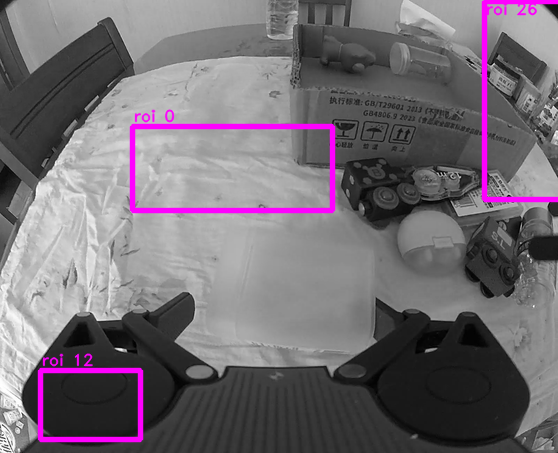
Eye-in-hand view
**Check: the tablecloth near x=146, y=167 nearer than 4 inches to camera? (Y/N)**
N.

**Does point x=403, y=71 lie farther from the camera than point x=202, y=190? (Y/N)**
Y.

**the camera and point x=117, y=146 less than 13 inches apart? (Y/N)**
Y.

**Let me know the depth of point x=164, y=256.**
7.0 inches.

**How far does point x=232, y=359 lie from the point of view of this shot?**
5.6 inches.

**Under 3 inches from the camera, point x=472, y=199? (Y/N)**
N.

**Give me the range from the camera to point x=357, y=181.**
6.9 inches.

